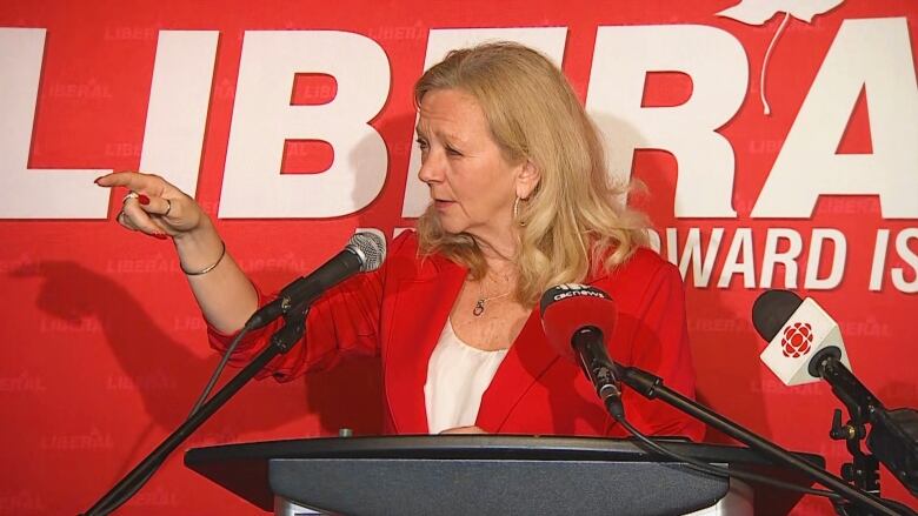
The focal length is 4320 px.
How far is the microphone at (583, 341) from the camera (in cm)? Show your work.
Edge pixels: (601, 289), (611, 415)
Actual size across the line of sight ≈ 9.9 cm
Size in pixels = √((611 - 601)² + (415 - 289)²) = 126 px
Depth = focal length × actual size / size in pixels = 4320 × 9.9 / 126 = 339.4 cm
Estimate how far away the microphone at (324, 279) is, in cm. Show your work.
Edge pixels: (244, 326), (386, 249)
Actual size across the line of sight ≈ 13.3 cm
Size in pixels = √((386 - 244)² + (326 - 249)²) = 162 px
Depth = focal length × actual size / size in pixels = 4320 × 13.3 / 162 = 354.7 cm
